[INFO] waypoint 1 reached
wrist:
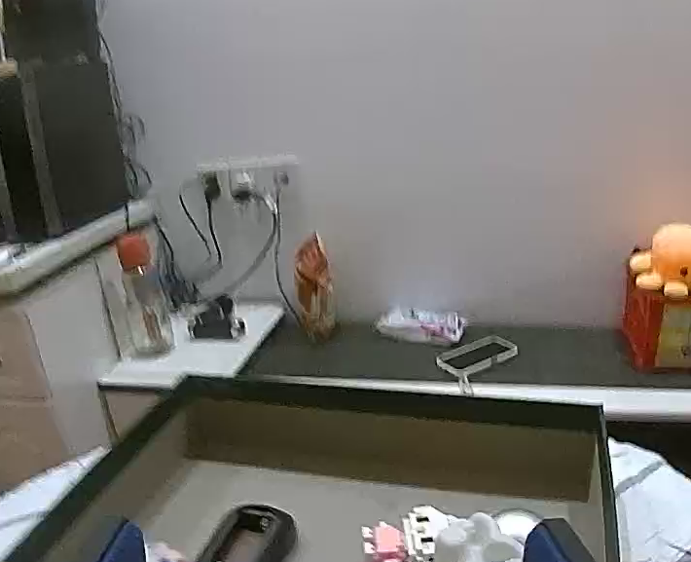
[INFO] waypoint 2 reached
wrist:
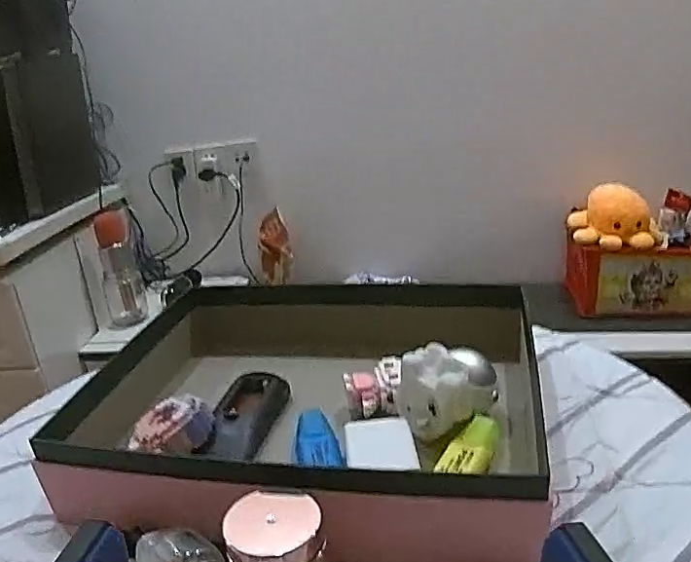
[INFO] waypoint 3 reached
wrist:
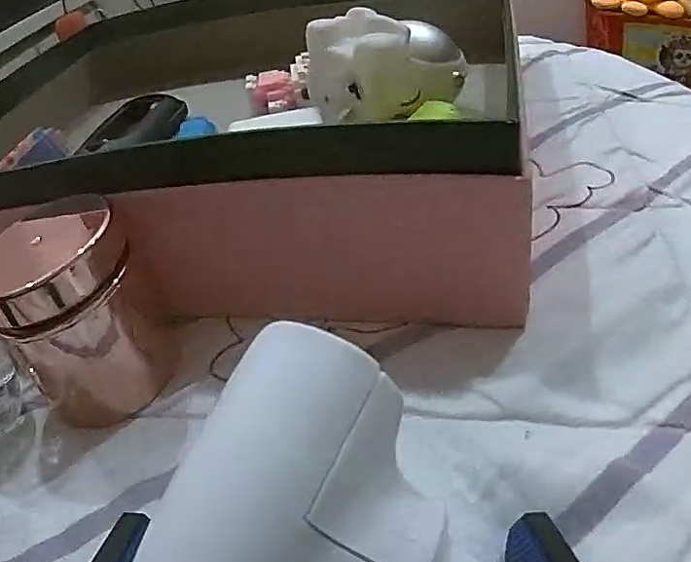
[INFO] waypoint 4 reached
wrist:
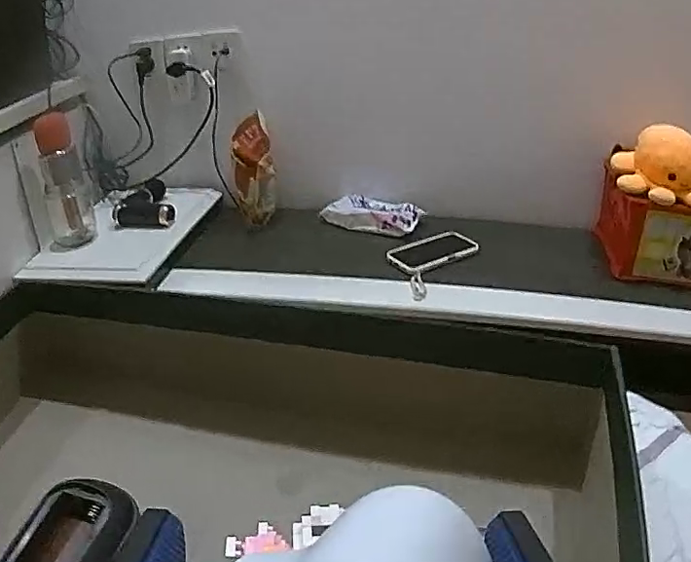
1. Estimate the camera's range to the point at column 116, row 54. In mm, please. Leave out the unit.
1164
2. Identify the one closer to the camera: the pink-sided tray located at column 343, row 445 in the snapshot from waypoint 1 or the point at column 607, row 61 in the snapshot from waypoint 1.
pink-sided tray located at column 343, row 445 in the snapshot from waypoint 1
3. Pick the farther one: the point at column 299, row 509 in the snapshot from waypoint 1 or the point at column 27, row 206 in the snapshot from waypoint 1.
point at column 27, row 206 in the snapshot from waypoint 1
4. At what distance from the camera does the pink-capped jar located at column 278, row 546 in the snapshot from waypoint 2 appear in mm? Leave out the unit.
226
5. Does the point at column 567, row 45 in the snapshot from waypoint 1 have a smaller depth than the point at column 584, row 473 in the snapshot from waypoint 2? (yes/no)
no
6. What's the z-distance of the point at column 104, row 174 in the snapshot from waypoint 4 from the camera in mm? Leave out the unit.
1260
